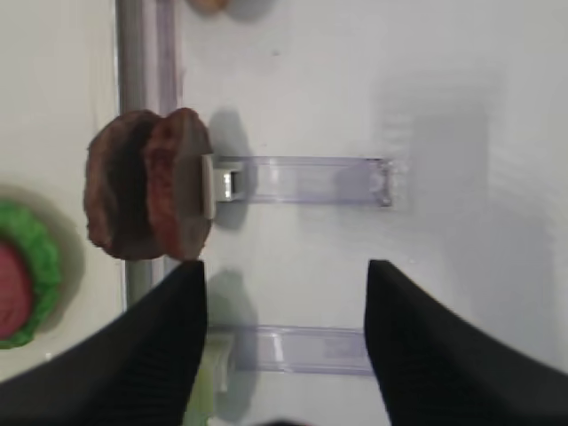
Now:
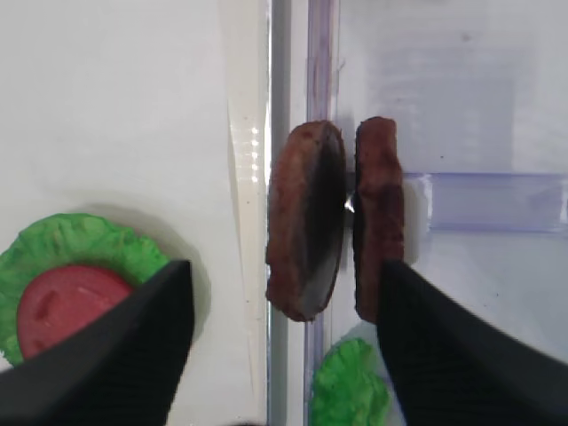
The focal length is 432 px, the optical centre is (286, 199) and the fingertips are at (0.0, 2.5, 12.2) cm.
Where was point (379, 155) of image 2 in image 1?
[161, 130]
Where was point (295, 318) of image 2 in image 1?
[111, 253]
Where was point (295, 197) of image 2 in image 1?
[98, 159]
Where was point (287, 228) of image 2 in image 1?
[93, 181]
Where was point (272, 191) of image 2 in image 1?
[87, 156]
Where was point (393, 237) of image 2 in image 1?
[162, 185]
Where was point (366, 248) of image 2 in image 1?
[149, 196]
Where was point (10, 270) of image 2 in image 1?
out of view
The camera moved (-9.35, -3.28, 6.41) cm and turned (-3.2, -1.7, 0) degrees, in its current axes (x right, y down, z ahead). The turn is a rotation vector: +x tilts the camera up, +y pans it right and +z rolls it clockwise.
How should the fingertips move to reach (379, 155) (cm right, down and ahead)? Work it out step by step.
Same point in image 1: (161, 130)
Lens distortion: small
With the camera's turn undone = (161, 130) rotated by (3.2, 1.7, 0) degrees = (174, 106)
Shift in x = 174 − 379 = -205 px
Pixels from centre = 174 − 286 = -112 px
Depth = (focal length × move right − pixels from centre × move ahead) / shift = (432 × (-9.35) − (-112) × 6.41) / (-205) = (-4039.2 − (-717.92)) / (-205) = -3321.28 / (-205) = 16.2 cm
Right of the camera = (x − centre x) × depth / focal length = (379 − 286) × 16.2 / 432 = 3.5 cm
Down from the camera = (y − centre y) × depth / focal length = (155 − 199) × 16.2 / 432 = -1.6 cm
From the fingertips = (right, down, depth) − fingertips = (3.5, -1.6, 16.2) − (0.0, 2.5, 12.2) = (3.5, -4.1, 4.0) cm
Would the fingertips close on that exact spot? no
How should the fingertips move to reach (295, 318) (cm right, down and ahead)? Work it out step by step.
Same point in image 1: (111, 253)
Lens distortion: small
With the camera's turn undone = (111, 253) rotated by (3.2, 1.7, 0) degrees = (127, 228)
Shift in x = 127 − 295 = -168 px
Pixels from centre = 127 − 286 = -159 px
Depth = (focal length × move right − pixels from centre × move ahead) / shift = (432 × (-9.35) − (-159) × 6.41) / (-168) = (-4039.2 − (-1019.19)) / (-168) = -3020.01 / (-168) = 18.0 cm
Right of the camera = (x − centre x) × depth / focal length = (295 − 286) × 18.0 / 432 = 0.4 cm
Down from the camera = (y − centre y) × depth / focal length = (318 − 199) × 18.0 / 432 = 5.0 cm
From the fingertips = (right, down, depth) − fingertips = (0.4, 5.0, 18.0) − (0.0, 2.5, 12.2) = (0.4, 2.5, 5.8) cm
Would the fingertips close on that exact spot? no
